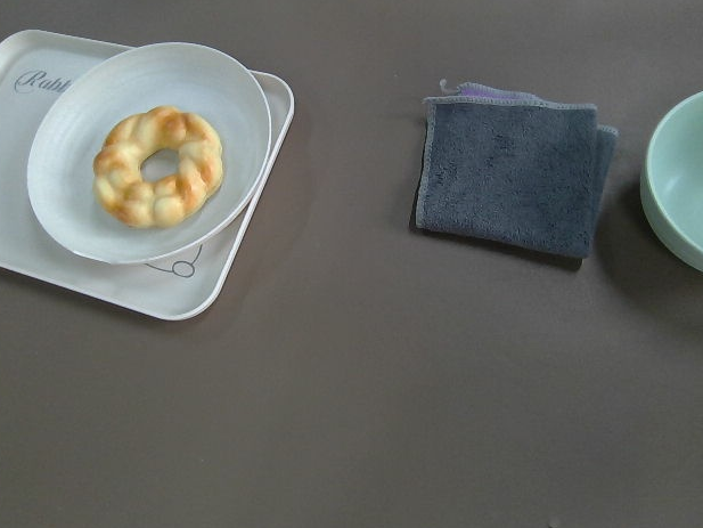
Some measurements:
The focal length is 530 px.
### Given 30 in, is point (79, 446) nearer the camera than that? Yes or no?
yes

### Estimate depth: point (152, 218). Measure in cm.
39.2

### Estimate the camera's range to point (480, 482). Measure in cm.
32.7

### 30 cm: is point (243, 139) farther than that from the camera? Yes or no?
yes

